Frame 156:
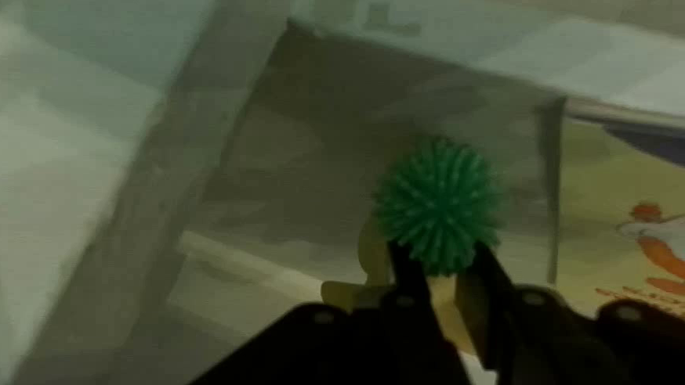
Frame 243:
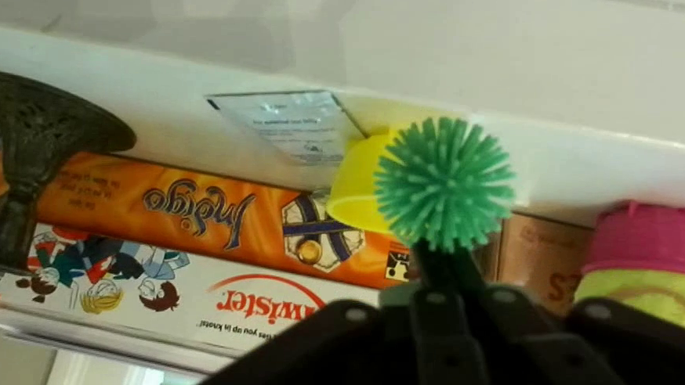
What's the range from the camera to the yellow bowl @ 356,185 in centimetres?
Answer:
24.4 cm
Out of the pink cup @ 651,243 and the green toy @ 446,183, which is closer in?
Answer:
The green toy
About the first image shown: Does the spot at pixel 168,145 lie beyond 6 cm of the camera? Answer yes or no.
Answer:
Yes
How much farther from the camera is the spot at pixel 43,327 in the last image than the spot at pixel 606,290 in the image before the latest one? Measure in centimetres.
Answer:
11.3 cm
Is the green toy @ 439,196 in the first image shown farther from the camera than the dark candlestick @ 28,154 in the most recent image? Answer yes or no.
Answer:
No
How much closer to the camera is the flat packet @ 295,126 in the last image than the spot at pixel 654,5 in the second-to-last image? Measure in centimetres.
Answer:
19.6 cm
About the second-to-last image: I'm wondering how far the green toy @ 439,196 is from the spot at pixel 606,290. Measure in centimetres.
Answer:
10.8 cm
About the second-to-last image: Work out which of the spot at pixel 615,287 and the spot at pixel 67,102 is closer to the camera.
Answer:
The spot at pixel 67,102
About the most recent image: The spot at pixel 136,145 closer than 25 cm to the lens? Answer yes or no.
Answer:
No
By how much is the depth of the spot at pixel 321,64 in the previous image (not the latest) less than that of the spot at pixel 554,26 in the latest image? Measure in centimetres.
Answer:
7.1 cm
